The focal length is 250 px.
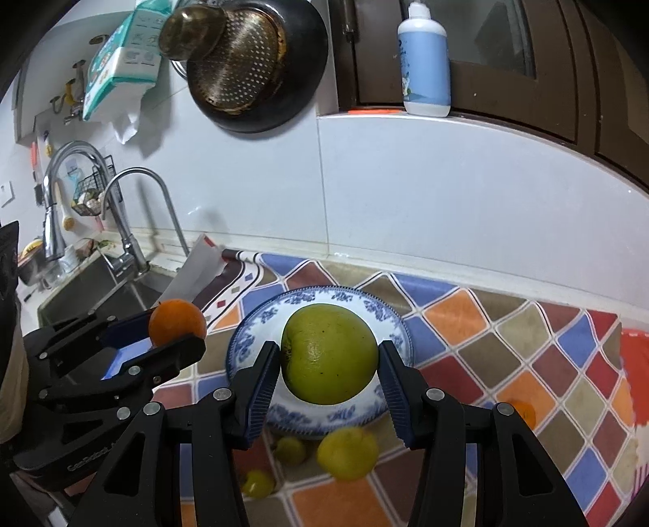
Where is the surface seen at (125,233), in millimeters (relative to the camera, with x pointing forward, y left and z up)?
(451, 487, 109)

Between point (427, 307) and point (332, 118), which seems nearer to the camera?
point (332, 118)

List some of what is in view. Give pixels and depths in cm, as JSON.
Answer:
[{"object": "colourful checked tablecloth", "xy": [507, 324], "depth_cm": 27.1}, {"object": "big green apple", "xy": [329, 354], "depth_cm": 10.0}, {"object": "blue-patterned white china plate", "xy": [390, 320], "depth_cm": 30.5}]

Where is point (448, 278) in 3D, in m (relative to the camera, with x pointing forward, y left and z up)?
(0.311, -0.162, 0.001)

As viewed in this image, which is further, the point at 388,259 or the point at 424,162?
the point at 388,259

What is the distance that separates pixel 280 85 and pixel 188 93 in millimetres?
217

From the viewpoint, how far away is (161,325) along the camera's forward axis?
0.409ft

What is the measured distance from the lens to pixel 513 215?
239mm

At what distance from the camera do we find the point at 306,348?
0.334ft

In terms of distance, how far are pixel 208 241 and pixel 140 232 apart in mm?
401

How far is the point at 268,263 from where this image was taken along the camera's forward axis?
0.397 metres

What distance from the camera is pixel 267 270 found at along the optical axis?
0.410 metres

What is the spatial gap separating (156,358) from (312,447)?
0.166 meters

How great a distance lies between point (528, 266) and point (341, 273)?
0.274 m

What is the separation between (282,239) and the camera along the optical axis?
40.4cm

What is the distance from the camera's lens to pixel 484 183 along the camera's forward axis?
0.236 metres

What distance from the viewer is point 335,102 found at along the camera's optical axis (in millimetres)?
290

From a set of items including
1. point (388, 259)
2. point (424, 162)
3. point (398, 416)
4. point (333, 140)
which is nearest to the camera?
point (398, 416)
